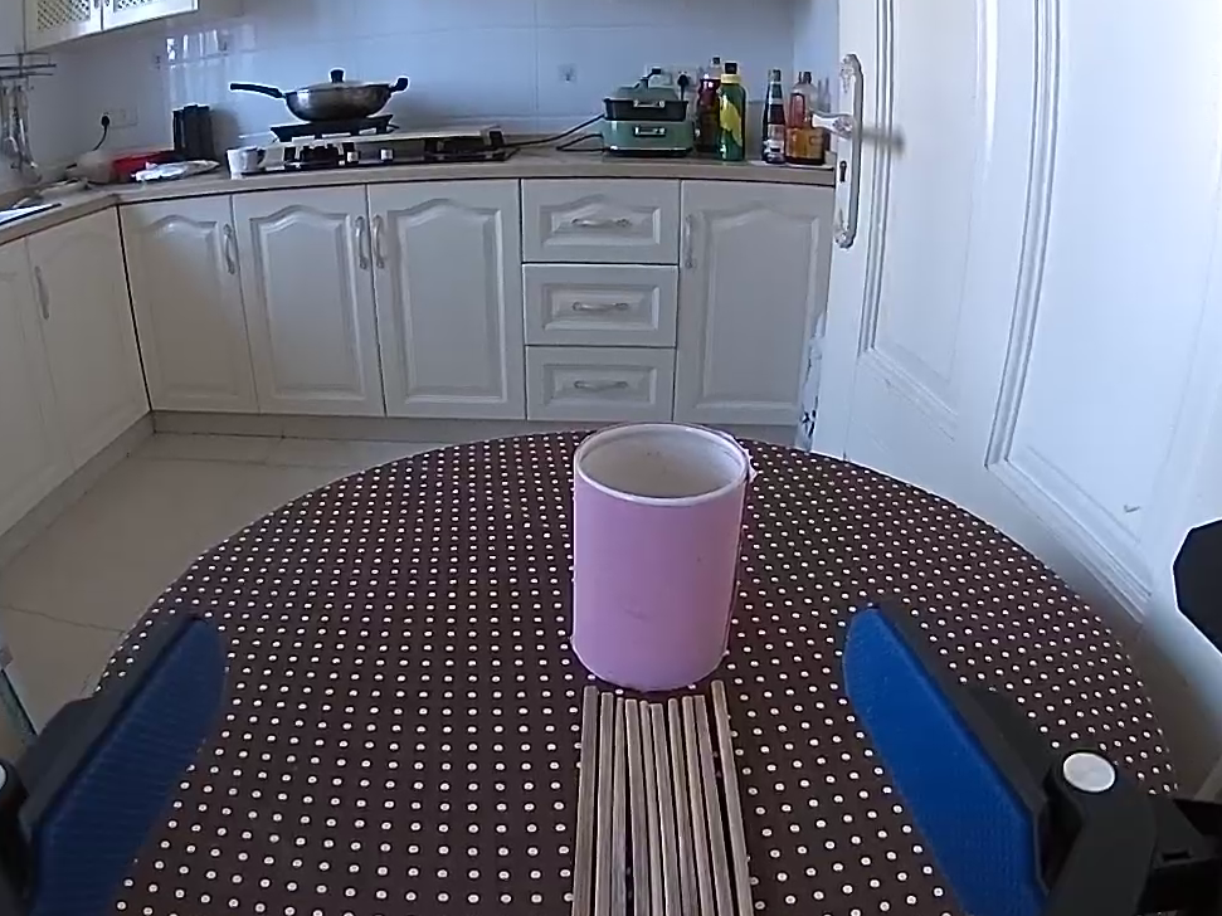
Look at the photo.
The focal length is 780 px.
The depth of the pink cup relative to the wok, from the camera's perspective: closer.
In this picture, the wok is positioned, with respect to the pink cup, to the left.
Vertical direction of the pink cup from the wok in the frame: down
